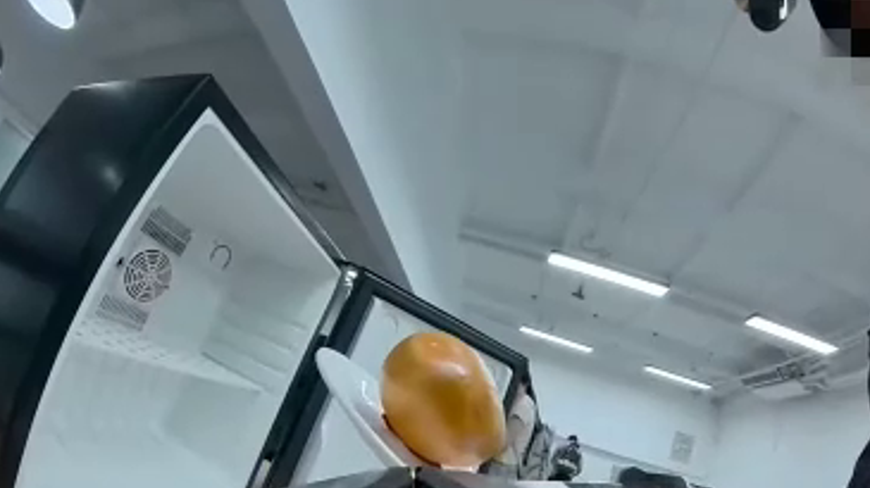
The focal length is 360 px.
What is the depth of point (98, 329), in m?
0.346
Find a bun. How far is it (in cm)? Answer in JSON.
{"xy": [439, 393], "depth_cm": 19.4}
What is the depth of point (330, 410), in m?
0.570
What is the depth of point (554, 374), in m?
6.380
